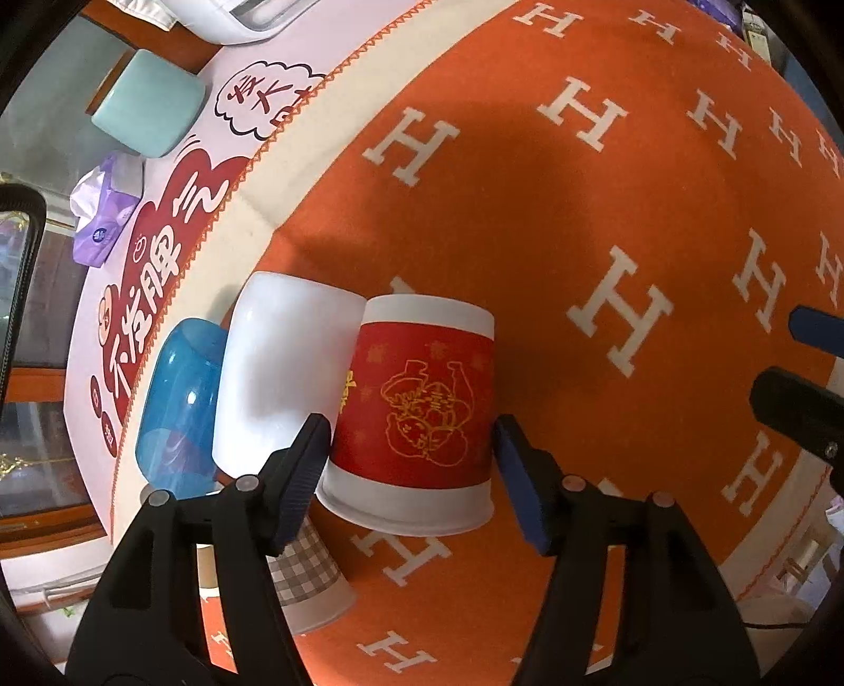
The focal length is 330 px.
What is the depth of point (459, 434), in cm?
10.1
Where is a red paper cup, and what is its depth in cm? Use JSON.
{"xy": [422, 412], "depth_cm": 10.0}
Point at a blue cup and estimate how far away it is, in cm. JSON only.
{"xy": [179, 400], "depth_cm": 13.9}
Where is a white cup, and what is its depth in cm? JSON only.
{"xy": [285, 363], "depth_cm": 12.4}
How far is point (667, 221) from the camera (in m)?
0.129
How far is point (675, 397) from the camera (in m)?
0.125
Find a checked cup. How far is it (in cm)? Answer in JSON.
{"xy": [312, 580], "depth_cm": 12.6}
